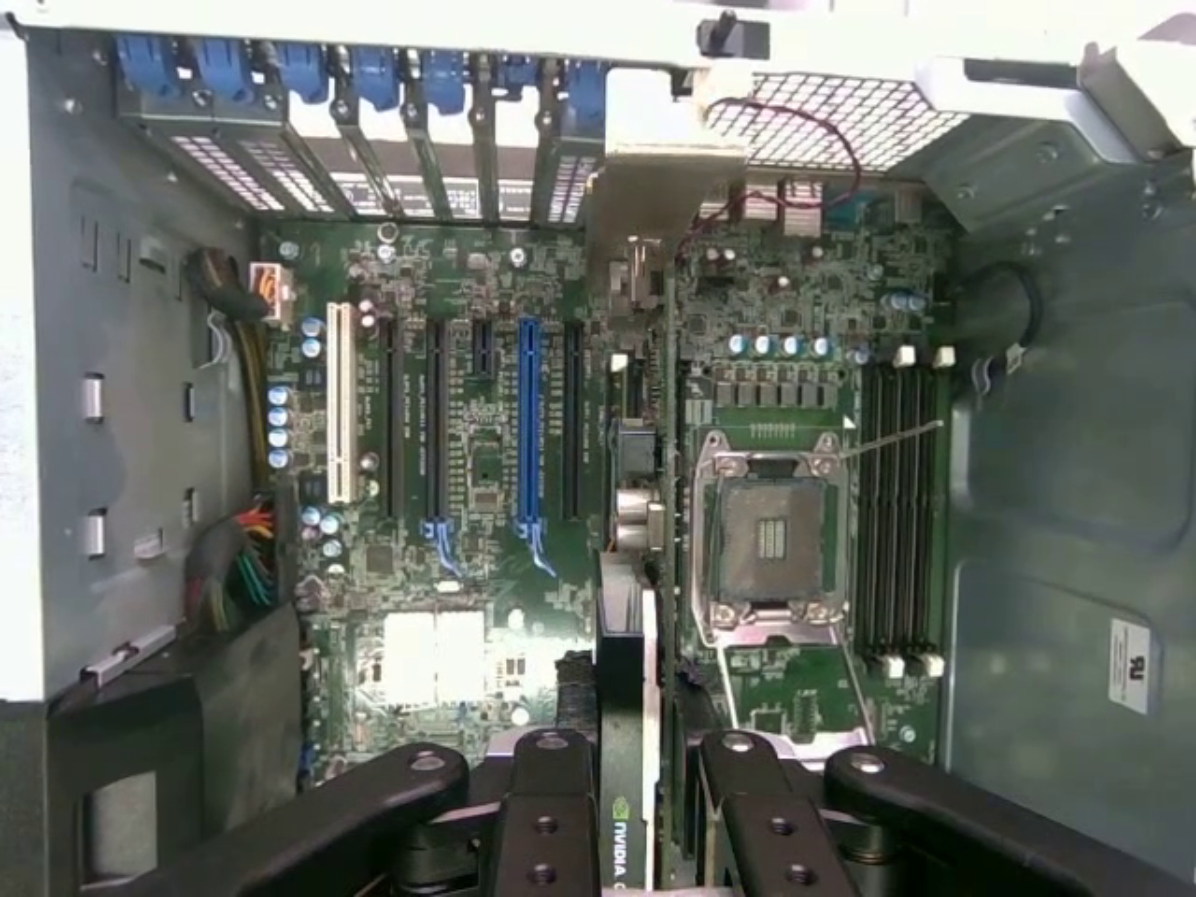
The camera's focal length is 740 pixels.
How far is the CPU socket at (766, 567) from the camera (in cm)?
34.9
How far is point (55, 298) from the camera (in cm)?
18.6
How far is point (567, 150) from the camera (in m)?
0.237
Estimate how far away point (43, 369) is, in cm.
18.2
